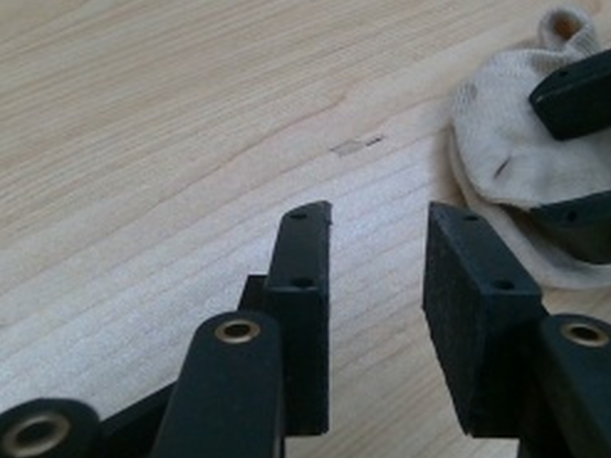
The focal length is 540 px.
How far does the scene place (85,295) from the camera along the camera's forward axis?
0.140 meters

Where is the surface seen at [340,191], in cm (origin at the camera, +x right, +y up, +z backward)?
(1.1, 1.1, -16.1)

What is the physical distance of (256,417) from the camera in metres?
0.057

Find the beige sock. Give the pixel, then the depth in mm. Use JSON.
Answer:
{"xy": [557, 154], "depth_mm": 158}

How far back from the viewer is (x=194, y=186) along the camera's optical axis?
0.519 feet

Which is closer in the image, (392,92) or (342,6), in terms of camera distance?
(392,92)

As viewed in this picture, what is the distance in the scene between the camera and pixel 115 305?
0.139 m

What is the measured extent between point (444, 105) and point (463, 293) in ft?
0.386

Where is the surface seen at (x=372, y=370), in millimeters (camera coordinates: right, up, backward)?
(17, -35, -135)

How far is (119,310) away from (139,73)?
0.275 ft

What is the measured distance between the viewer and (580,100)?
0.496 feet

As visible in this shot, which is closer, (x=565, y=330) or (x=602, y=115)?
(x=565, y=330)

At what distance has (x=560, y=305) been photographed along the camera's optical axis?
0.148m

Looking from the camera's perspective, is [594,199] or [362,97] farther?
[362,97]

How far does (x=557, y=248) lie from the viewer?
0.145 metres

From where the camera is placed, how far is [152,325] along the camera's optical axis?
13.7 centimetres

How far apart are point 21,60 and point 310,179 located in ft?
0.344

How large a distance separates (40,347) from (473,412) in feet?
0.343
